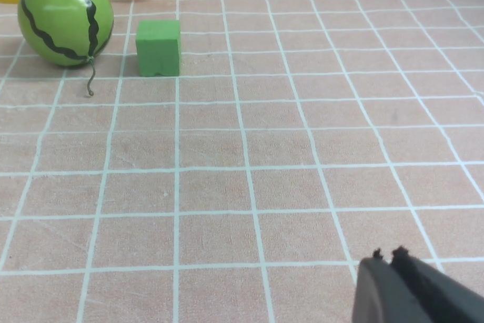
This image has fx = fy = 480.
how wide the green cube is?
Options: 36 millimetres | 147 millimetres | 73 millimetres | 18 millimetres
36 millimetres

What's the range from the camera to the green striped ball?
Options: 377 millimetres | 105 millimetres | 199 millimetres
377 millimetres

